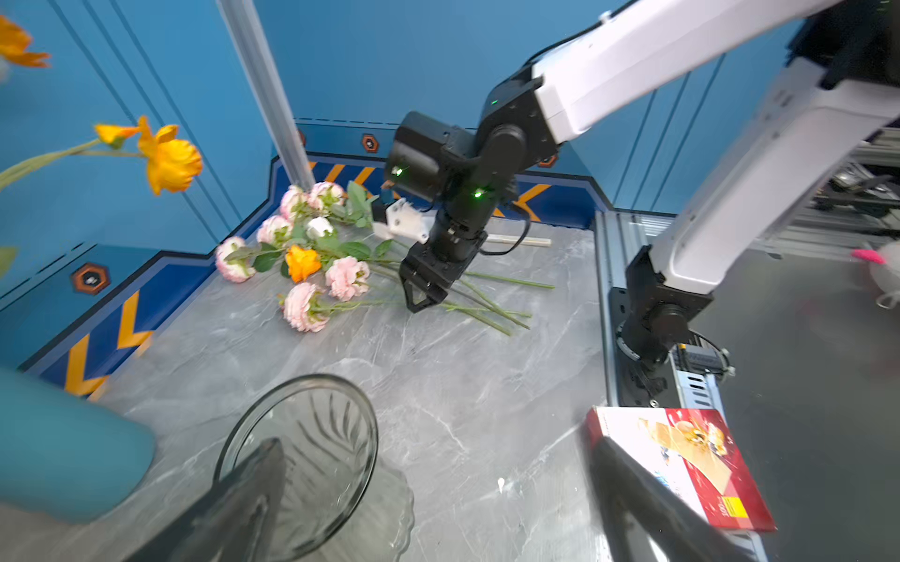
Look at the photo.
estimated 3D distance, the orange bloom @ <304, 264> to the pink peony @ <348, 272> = 9.9 cm.
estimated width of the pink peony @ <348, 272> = 7.3 cm.
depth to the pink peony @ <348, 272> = 53.6 cm.
